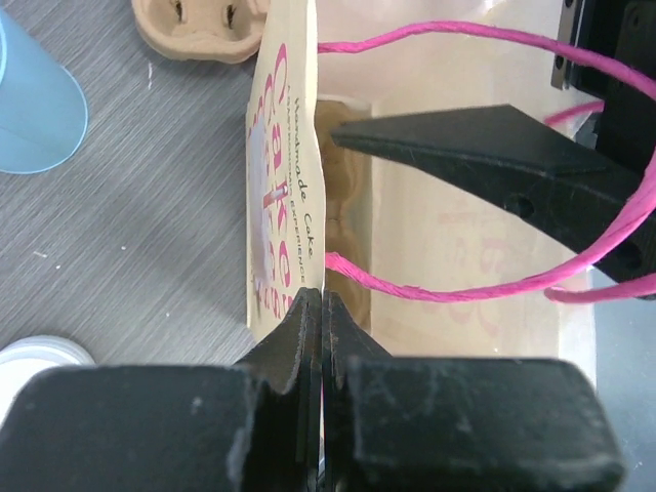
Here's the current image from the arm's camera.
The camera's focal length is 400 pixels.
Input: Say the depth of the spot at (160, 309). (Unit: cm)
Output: It's roughly 37.4 cm from the lens.
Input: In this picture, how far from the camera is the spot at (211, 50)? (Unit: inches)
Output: Looks like 12.9 in.
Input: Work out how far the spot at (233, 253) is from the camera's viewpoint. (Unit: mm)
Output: It's 389 mm away.
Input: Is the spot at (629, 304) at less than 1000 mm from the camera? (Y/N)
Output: Y
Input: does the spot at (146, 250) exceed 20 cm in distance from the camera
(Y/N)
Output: Y
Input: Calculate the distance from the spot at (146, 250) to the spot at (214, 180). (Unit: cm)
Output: Roughly 9.0 cm in a straight line.
